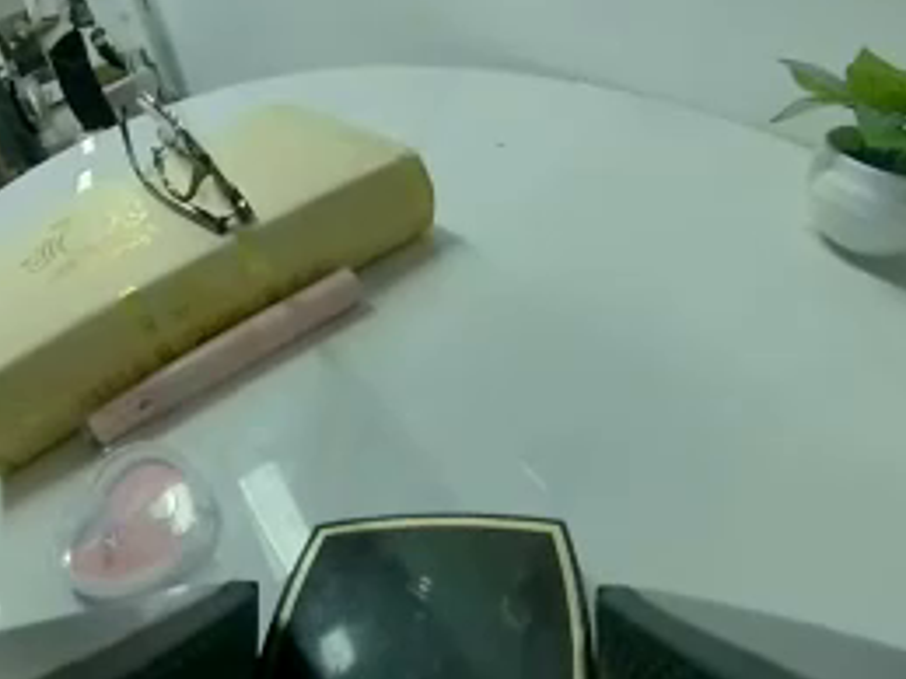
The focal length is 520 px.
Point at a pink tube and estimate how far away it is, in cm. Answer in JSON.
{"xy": [229, 362], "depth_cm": 20.9}
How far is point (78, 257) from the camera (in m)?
0.224
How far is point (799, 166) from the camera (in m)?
0.255
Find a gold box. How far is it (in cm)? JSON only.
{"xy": [183, 278], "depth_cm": 20.1}
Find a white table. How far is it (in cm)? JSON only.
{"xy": [690, 400], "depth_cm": 16.2}
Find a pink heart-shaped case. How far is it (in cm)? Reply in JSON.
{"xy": [138, 530], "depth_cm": 16.3}
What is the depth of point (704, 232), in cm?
22.6
